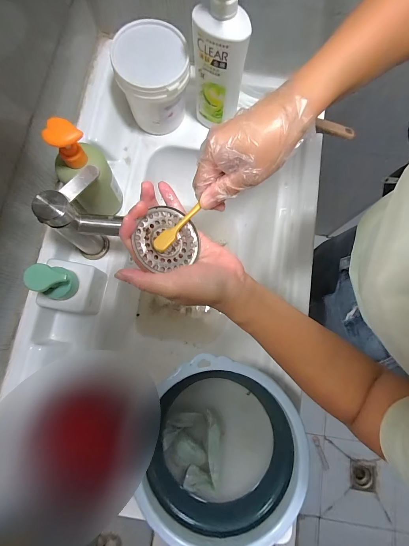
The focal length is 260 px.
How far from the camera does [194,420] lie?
407 millimetres

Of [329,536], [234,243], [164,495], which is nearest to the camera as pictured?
[164,495]

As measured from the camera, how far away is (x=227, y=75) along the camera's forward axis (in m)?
0.416

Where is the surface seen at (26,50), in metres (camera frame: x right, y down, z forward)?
(-0.326, -0.407, 0.482)

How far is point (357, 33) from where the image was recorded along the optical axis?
21.0cm

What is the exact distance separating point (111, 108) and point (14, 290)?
1.235ft

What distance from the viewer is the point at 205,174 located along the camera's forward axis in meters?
0.239

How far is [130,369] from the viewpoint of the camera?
0.491 meters

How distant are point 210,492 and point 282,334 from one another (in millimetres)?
303

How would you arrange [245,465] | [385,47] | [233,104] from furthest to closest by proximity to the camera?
[233,104] → [245,465] → [385,47]

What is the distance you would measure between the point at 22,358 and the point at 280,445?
0.451 metres

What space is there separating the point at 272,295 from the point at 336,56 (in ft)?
0.692

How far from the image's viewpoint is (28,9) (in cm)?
44.4

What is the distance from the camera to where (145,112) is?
47.7cm

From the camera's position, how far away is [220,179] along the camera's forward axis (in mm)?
244

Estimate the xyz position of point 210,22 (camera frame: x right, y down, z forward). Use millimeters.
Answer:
(8, -340, 358)

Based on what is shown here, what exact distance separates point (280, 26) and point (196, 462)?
71.0 cm

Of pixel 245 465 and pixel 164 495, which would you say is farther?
pixel 245 465

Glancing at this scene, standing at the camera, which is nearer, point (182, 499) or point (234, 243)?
point (182, 499)

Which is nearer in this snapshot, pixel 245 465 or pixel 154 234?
pixel 154 234

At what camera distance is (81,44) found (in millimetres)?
504

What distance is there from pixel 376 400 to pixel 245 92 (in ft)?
1.854

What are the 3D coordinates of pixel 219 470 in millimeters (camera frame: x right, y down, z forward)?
(23, 298, 398)
